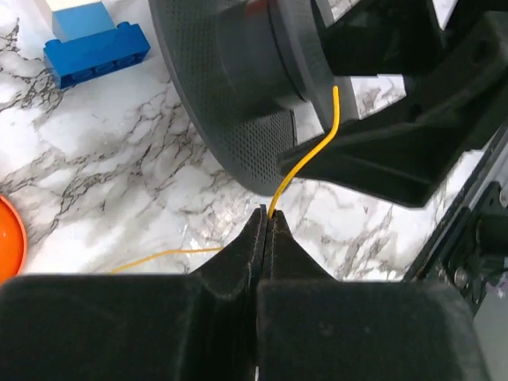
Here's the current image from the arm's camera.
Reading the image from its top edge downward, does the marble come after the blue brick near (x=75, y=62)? Yes.
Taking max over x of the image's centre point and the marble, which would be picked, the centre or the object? The centre.
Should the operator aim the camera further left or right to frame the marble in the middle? Left.
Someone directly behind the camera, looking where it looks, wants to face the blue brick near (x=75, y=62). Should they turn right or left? Left.
